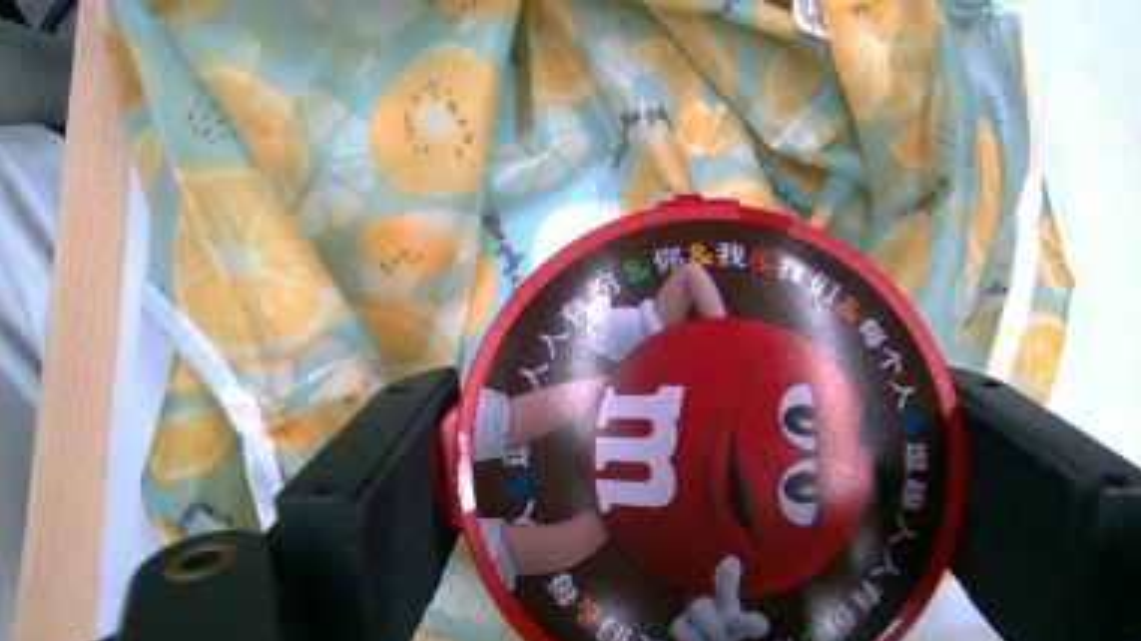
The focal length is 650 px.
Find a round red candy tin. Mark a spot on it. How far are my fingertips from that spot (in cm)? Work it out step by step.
Where the fingertips would meet: at (682, 397), depth: about 11.2 cm
Round red candy tin: at (714, 462), depth: about 8.0 cm
Forward = object depth - fingertip depth = 8.0 - 11.2 = -3.2 cm
Right of the fingertips: about 0.1 cm
Down from the fingertips: about 0.6 cm
Total distance = sqrt(forward^2 + right^2 + down^2) = sqrt((-3.2)^2 + 0.1^2 + 0.6^2) = 3.3 cm
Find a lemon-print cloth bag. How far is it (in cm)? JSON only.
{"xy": [387, 142], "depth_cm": 19.8}
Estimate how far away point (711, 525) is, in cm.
8.0
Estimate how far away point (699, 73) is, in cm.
22.6
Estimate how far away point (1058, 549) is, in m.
0.068
